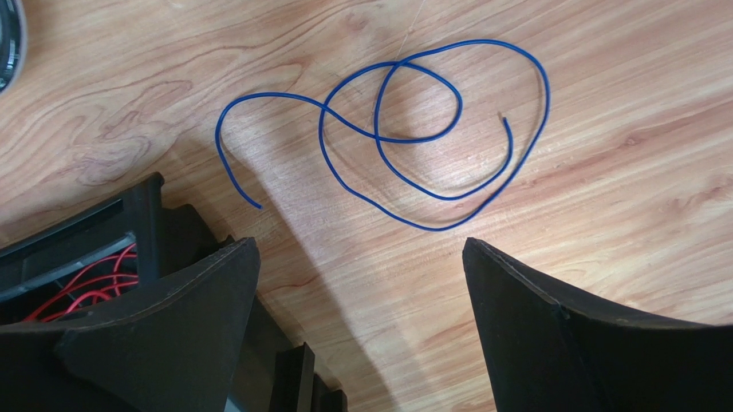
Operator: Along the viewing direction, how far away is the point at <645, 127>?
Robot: approx. 19.5 centimeters
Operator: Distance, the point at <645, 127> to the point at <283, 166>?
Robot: approx. 19.3 centimeters
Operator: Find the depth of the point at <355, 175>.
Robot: approx. 19.7 centimeters
